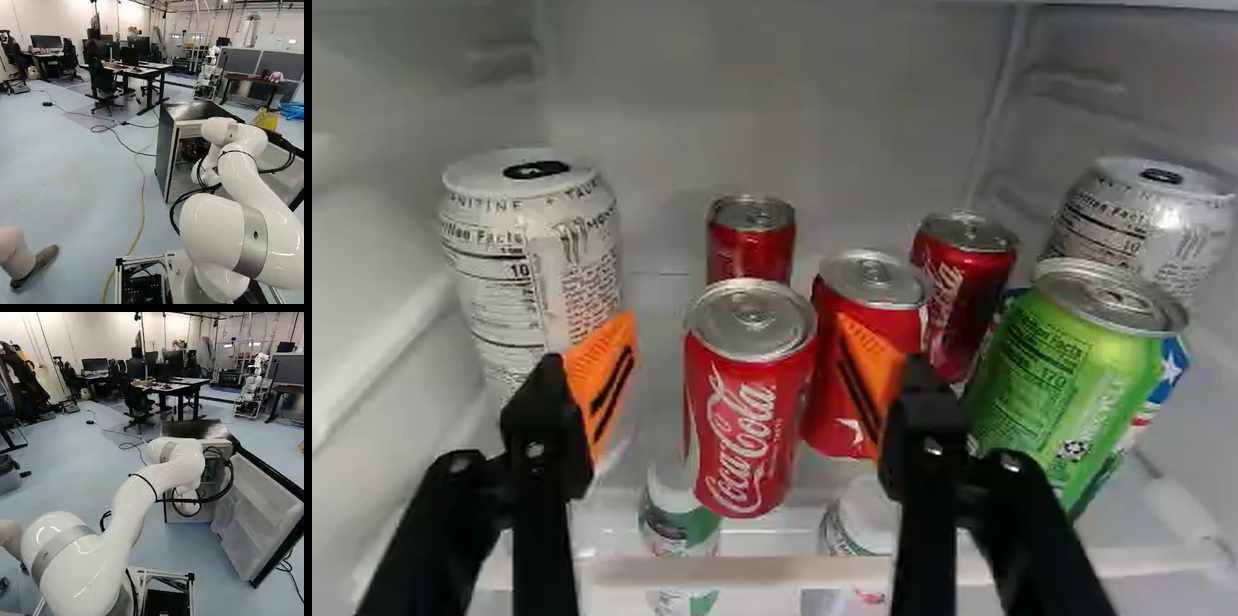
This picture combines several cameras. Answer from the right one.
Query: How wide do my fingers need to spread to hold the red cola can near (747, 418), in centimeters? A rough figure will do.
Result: 5 cm
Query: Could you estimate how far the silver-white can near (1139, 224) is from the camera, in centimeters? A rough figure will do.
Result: 19 cm
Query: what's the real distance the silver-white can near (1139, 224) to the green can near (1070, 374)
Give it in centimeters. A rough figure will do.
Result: 8 cm
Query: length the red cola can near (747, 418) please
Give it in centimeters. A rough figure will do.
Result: 11 cm
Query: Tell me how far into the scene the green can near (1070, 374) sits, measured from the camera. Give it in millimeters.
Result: 163 mm
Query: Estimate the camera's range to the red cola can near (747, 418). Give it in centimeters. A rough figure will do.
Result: 17 cm
